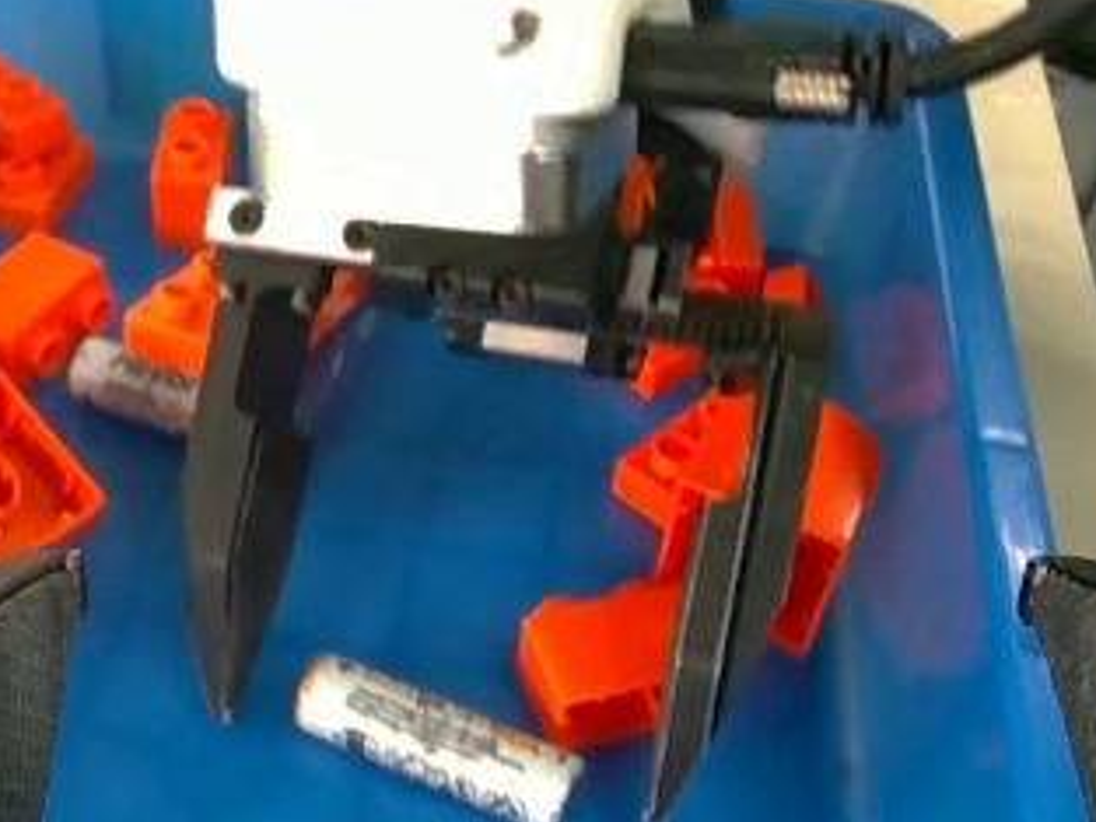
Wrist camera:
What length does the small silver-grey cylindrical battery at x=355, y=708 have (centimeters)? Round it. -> around 4cm
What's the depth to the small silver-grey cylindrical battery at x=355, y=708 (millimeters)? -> around 210mm
